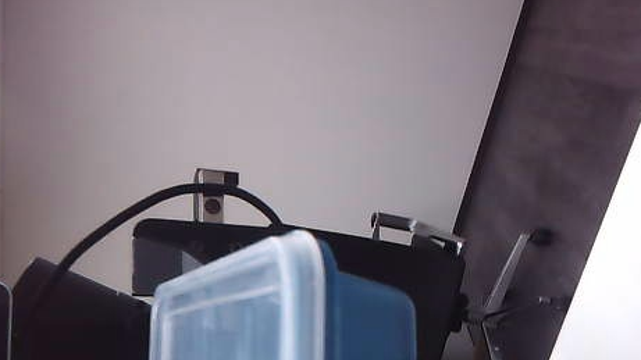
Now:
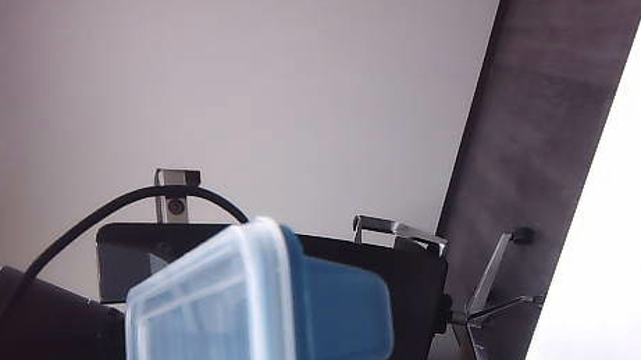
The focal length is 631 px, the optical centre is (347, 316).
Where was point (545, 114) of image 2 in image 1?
[568, 115]
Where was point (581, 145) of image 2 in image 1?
[604, 147]
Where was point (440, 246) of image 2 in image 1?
[457, 245]
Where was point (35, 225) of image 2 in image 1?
[56, 215]
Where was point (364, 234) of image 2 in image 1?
[382, 231]
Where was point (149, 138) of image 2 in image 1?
[170, 130]
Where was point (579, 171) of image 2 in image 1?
[600, 173]
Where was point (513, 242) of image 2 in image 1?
[532, 243]
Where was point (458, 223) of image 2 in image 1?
[476, 221]
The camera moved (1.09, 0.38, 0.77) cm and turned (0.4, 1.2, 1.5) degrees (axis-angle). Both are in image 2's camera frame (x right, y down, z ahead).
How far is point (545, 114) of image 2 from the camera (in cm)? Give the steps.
In image 1: (568, 115)
Lens distortion: small
Corrected for the turn = (568, 115) rotated by (-0.4, -1.2, -1.5) degrees = (548, 116)
Shift in x = 548 - 545 = 3 px, too small to triangulate
Depth by eye ≈ 249.3 cm
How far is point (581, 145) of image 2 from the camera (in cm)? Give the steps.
In image 1: (604, 147)
Lens distortion: small
Corrected for the turn = (604, 147) rotated by (-0.4, -1.2, -1.5) degrees = (584, 147)
Shift in x = 584 - 581 = 3 px, too small to triangulate
Depth by eye ≈ 211.8 cm
